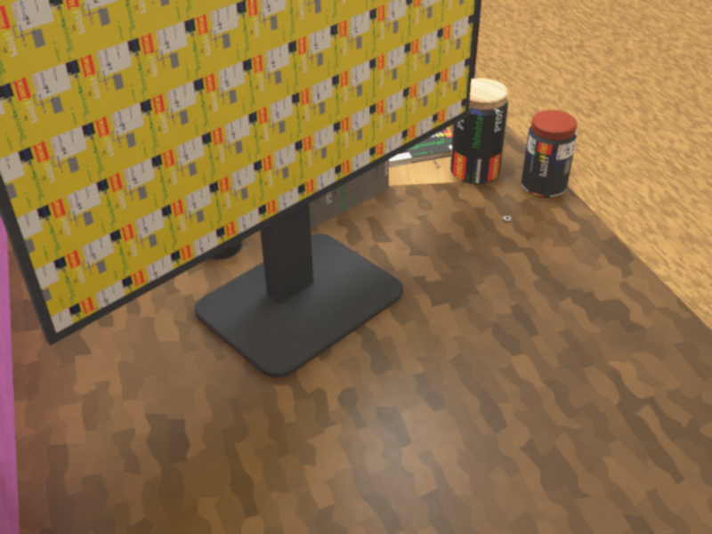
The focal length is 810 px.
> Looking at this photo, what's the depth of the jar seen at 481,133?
From where the picture was taken, the jar seen at 481,133 is about 1.130 meters away.
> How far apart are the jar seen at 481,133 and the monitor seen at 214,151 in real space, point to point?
The distance from the jar seen at 481,133 to the monitor seen at 214,151 is 0.476 meters.
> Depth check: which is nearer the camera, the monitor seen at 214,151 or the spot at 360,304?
Of the monitor seen at 214,151 and the spot at 360,304, the shallower in depth is the monitor seen at 214,151.
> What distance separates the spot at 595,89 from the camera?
The z-distance from the camera to the spot at 595,89 is 2.795 meters.
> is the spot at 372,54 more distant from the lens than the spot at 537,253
no
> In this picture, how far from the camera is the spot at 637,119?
Judging by eye, the spot at 637,119 is 2.633 meters from the camera.
